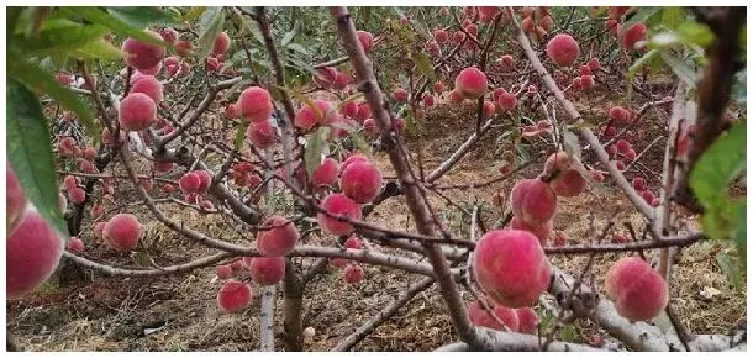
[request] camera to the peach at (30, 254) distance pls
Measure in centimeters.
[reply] Approximately 84.0 centimeters
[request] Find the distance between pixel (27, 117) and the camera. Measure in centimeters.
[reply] Approximately 78.1 centimeters
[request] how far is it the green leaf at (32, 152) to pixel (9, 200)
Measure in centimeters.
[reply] Approximately 5.0 centimeters
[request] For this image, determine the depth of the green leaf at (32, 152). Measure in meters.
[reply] Approximately 0.768 meters
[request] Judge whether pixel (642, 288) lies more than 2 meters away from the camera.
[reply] No
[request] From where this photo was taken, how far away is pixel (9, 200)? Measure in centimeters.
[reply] Approximately 79.4 centimeters
